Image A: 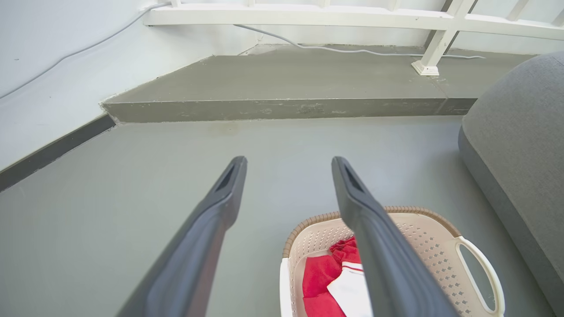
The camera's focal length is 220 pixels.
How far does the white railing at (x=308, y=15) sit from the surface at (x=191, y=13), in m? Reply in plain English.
The white railing at (x=308, y=15) lies at a distance from the surface at (x=191, y=13) of about 0.298 m.
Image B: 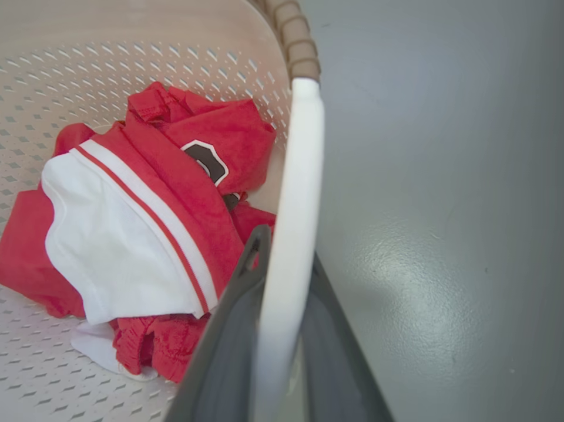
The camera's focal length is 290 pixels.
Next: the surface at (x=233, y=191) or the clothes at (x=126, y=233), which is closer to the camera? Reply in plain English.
When the surface at (x=233, y=191) and the clothes at (x=126, y=233) are compared by distance to the camera, the closer is the clothes at (x=126, y=233).
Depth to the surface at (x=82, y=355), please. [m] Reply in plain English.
Along the camera's viewing axis, the surface at (x=82, y=355) is 0.194 m out.
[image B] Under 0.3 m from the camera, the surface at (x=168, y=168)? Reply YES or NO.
YES
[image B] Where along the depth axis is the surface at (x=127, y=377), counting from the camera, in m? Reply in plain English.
As far as I can tell, the surface at (x=127, y=377) is 0.187 m from the camera.
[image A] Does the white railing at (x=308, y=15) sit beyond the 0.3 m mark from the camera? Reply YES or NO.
YES
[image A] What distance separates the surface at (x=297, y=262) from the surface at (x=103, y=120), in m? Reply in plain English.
From the surface at (x=297, y=262) to the surface at (x=103, y=120) it is 0.641 m.
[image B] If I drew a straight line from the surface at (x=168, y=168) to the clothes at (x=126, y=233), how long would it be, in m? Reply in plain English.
The segment joining the surface at (x=168, y=168) and the clothes at (x=126, y=233) has a length of 0.050 m.
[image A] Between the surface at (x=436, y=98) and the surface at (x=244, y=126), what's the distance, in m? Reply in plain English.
Going straight from the surface at (x=436, y=98) to the surface at (x=244, y=126) covers 0.590 m.
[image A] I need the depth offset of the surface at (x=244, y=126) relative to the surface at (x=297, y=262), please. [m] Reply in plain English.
With the surface at (x=297, y=262) set to zero depth, the surface at (x=244, y=126) sits at 0.257 m.
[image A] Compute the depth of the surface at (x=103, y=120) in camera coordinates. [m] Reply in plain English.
The surface at (x=103, y=120) appears at a camera distance of 0.592 m.
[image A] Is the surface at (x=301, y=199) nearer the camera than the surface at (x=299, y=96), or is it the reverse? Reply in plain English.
Measured from the camera, the closer of the surface at (x=301, y=199) and the surface at (x=299, y=96) is the surface at (x=301, y=199).
